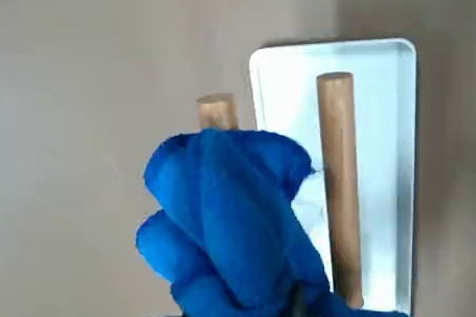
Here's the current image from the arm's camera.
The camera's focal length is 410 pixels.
> Distance from the end of the fingers to the rack at pixel x=388, y=120, please. Spell it out.
Fifteen centimetres.
> sideways and vertical correction to aim the gripper at the rag at pixel x=239, y=236? Spell it out.
Left: zero centimetres, up: four centimetres.
